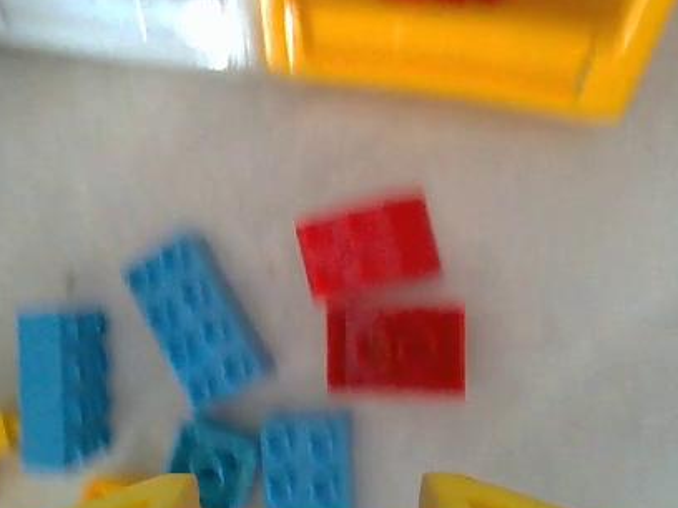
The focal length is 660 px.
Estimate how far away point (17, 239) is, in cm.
28.9
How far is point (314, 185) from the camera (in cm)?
25.8
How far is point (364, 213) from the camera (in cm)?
23.2
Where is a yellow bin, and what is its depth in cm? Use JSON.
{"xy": [565, 45], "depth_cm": 19.5}
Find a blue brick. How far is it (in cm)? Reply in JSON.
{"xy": [308, 468], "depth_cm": 23.6}
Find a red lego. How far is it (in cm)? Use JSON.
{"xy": [381, 347], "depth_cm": 23.0}
